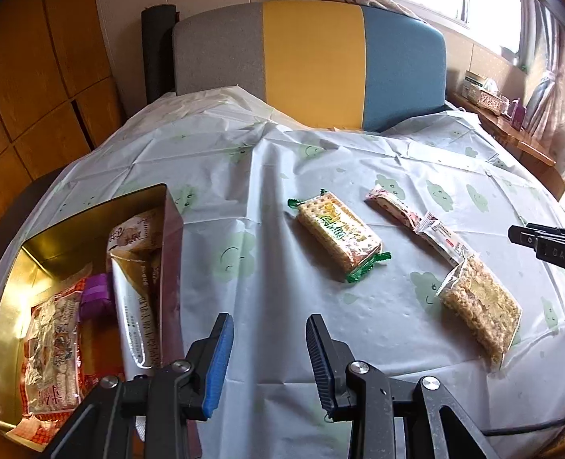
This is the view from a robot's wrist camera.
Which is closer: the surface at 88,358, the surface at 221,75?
the surface at 88,358
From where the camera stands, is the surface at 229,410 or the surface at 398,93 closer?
The closer one is the surface at 229,410.
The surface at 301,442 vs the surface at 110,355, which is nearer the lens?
Closer: the surface at 301,442
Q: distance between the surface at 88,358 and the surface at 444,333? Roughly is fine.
The distance is about 0.35 m.
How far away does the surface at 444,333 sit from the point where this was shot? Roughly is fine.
About 0.18 m from the camera.
